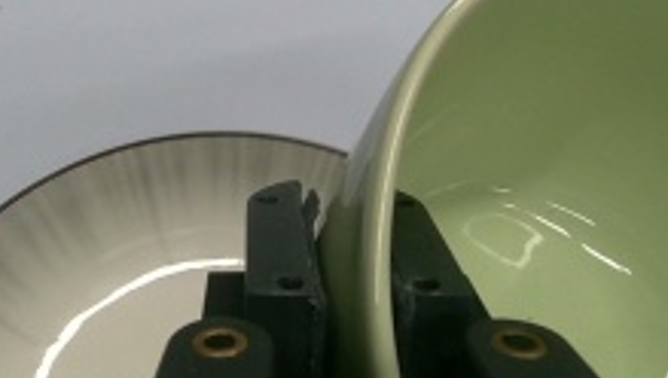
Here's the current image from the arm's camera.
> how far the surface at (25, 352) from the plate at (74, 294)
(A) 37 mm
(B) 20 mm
(B) 20 mm
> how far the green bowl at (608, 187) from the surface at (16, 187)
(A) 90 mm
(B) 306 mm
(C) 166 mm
(C) 166 mm
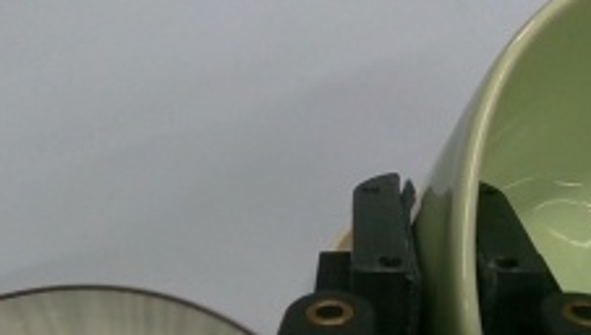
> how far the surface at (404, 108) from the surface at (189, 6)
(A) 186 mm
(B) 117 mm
(B) 117 mm
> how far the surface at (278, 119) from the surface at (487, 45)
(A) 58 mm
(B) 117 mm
(B) 117 mm
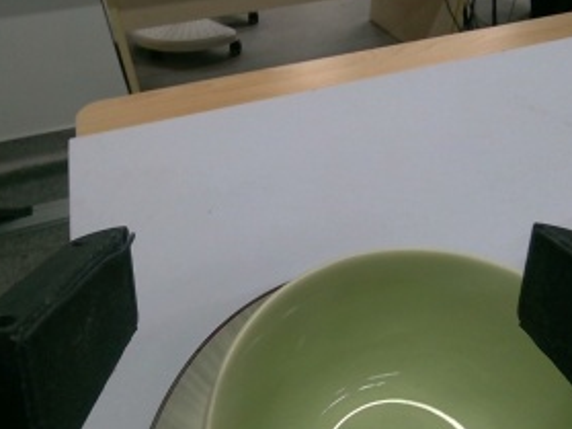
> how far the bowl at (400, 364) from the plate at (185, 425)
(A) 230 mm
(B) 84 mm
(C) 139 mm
(B) 84 mm
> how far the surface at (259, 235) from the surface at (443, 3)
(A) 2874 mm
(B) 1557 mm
(B) 1557 mm
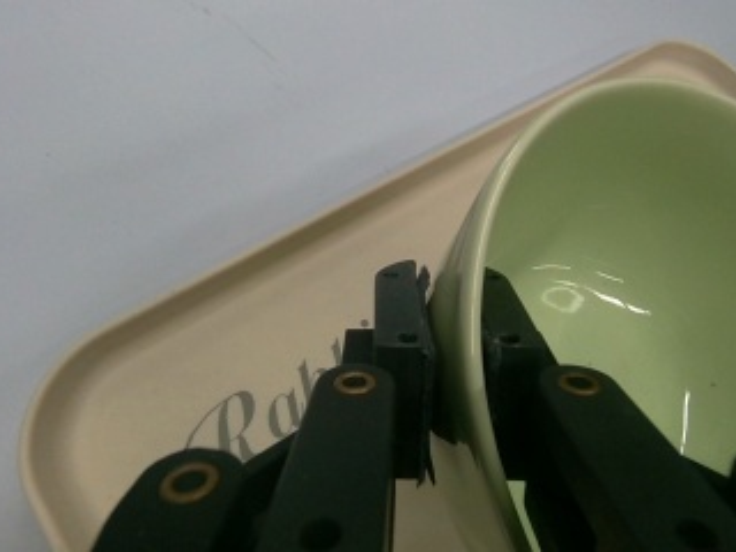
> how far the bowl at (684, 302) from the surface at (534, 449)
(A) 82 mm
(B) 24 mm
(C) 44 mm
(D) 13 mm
(A) 82 mm
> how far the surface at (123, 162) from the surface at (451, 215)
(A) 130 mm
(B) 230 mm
(A) 130 mm
